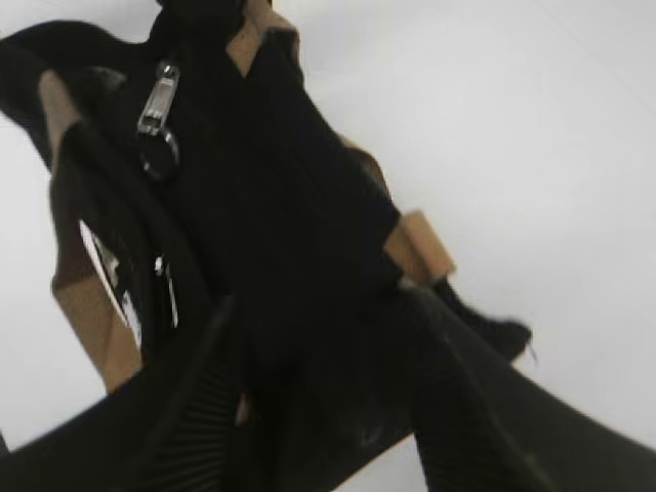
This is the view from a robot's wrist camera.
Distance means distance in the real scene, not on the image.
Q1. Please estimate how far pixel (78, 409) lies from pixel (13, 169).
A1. 18.8 centimetres.

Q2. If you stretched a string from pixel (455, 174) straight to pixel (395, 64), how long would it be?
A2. 11.1 centimetres.

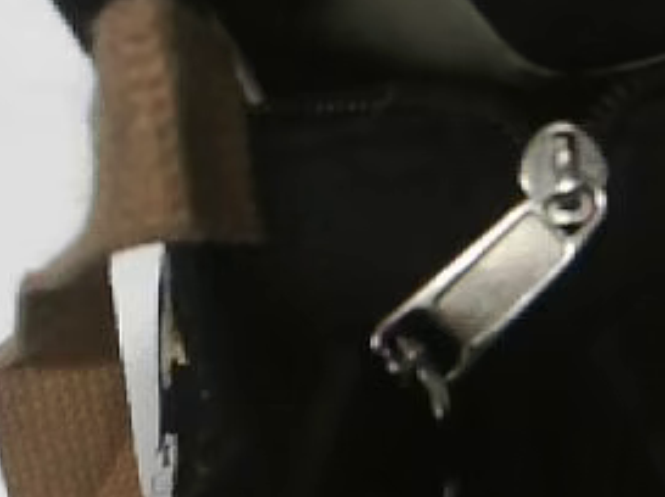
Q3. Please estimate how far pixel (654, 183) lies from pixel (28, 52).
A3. 24.6 centimetres.

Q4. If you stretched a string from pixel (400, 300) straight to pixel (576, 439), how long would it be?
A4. 2.2 centimetres.

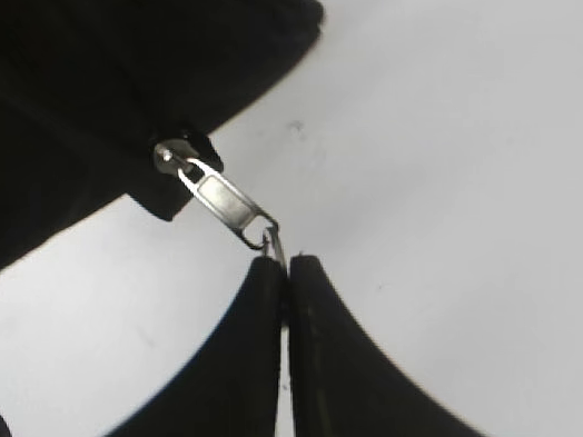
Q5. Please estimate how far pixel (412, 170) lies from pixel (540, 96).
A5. 9.7 centimetres.

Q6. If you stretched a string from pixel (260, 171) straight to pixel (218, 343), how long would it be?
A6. 25.2 centimetres.

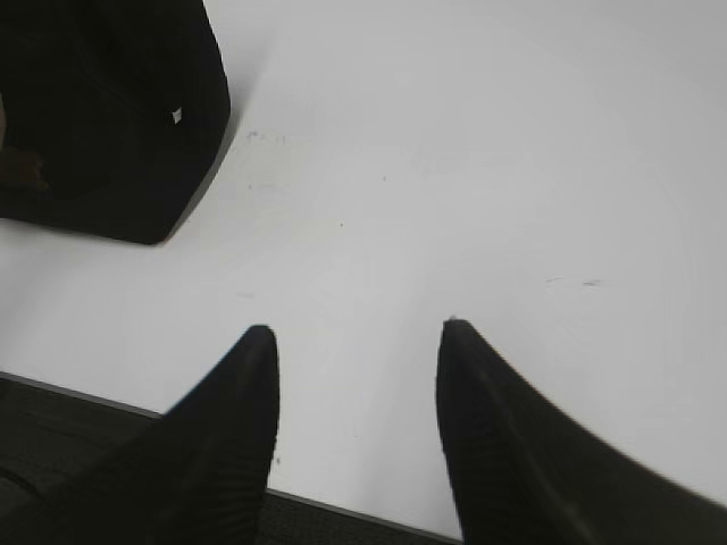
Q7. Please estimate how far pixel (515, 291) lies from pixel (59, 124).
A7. 29.9 centimetres.

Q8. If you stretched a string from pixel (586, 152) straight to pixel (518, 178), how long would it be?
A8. 6.3 centimetres.

